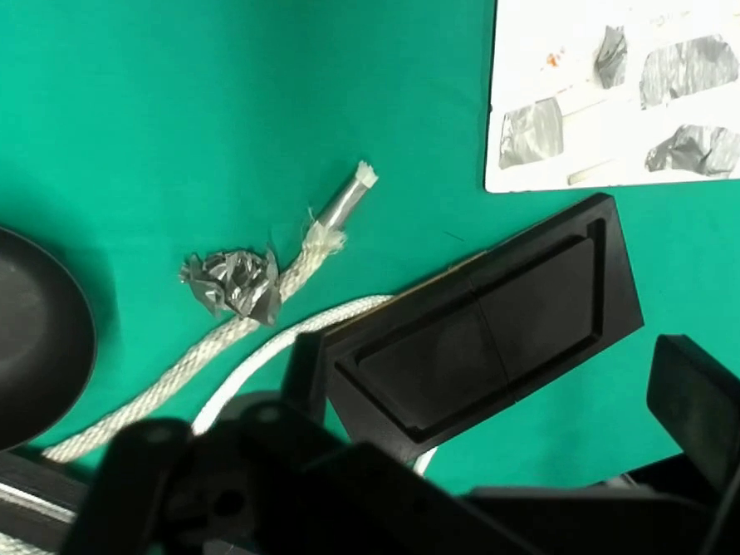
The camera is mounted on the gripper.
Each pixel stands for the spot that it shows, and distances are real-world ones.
The distance from the spot at pixel (509, 503) to the spot at pixel (443, 195) is 0.433 m.
When the spot at pixel (134, 1) and the spot at pixel (615, 97) are compared by distance to the camera, the closer is the spot at pixel (134, 1).
The real-world distance between the spot at pixel (488, 247) and the spot at pixel (40, 257) is approximately 0.354 m.
Subtracting the depth of the spot at pixel (52, 77) from that of the spot at pixel (443, 195) gives 0.095 m.
The spot at pixel (40, 257) is at a depth of 0.427 m.
In this photo, of the spot at pixel (509, 503) and the spot at pixel (488, 247), the one closer to the camera is the spot at pixel (509, 503).
The straight-line distance between the spot at pixel (134, 1) and the spot at pixel (52, 77) is 0.076 m.
